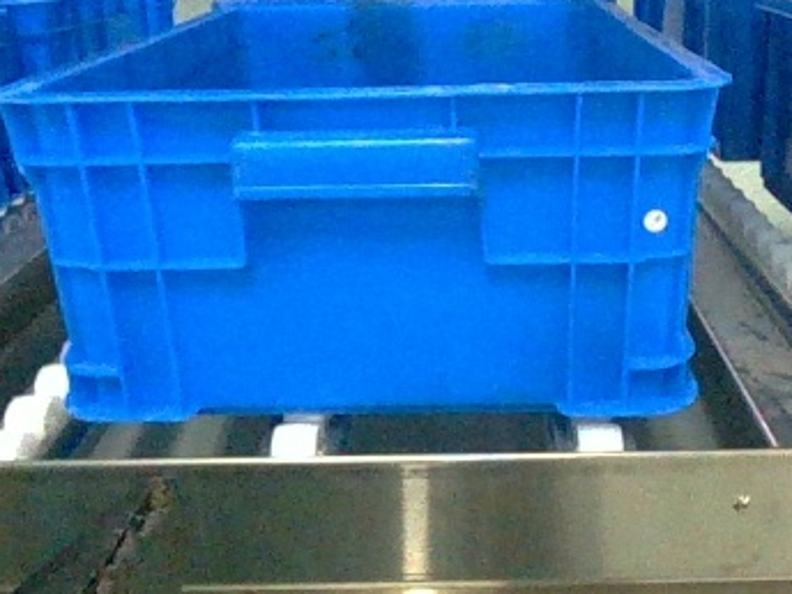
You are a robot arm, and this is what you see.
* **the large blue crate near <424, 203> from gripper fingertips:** 31.3 centimetres
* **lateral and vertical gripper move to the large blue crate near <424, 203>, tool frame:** left 3.0 centimetres / down 9.5 centimetres
